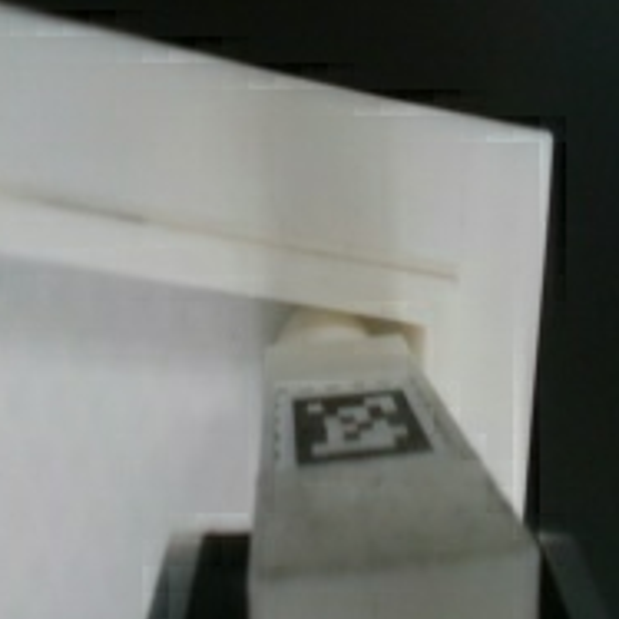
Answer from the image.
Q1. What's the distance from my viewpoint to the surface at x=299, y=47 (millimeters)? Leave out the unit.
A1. 140

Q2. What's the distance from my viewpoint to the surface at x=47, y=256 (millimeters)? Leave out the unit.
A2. 114

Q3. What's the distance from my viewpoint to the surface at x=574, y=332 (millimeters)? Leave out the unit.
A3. 153

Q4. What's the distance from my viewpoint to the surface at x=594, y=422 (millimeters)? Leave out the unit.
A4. 155

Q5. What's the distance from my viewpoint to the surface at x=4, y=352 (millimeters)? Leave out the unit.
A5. 141

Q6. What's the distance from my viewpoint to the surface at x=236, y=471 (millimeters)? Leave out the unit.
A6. 148

